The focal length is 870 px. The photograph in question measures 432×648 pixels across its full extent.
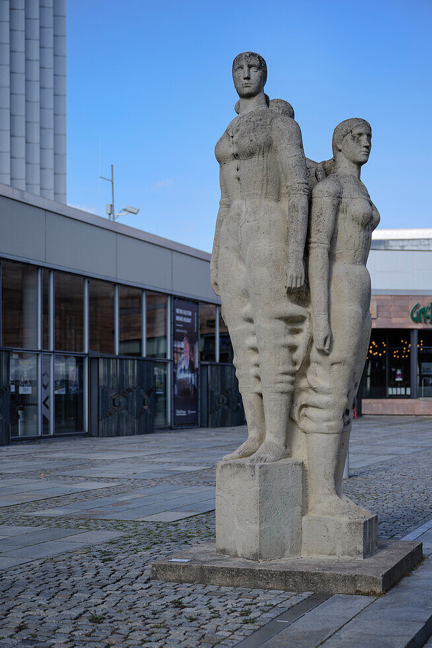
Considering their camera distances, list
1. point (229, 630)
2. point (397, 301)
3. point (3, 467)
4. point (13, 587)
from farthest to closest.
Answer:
point (397, 301) > point (3, 467) > point (13, 587) > point (229, 630)

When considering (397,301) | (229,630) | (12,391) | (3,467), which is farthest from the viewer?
(397,301)

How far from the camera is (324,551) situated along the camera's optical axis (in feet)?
18.9

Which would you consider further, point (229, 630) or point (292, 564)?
point (292, 564)

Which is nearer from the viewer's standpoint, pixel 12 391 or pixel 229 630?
pixel 229 630

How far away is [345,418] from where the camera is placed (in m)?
6.03

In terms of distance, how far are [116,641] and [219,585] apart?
132 centimetres

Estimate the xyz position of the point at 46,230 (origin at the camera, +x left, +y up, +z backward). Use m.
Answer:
(4.07, 2.25, -20.75)

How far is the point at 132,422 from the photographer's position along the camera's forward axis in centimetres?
2328

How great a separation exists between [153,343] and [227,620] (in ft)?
68.8

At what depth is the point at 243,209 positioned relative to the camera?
6.05m

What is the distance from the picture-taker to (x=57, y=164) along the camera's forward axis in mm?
74722

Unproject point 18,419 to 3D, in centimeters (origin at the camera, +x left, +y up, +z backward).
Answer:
(453, -218, -1976)

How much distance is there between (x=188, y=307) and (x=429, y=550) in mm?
21110

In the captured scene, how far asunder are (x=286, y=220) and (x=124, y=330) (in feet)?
60.7

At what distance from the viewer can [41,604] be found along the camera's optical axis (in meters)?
5.02

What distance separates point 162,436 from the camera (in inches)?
905

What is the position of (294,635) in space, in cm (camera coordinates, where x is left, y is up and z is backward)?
(-39, -153, -423)

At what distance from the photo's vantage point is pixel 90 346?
22599 mm

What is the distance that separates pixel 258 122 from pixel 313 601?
3200 millimetres

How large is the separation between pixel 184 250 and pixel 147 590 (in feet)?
73.0

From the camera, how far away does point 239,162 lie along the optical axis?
20.0ft

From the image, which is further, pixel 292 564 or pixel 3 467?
pixel 3 467
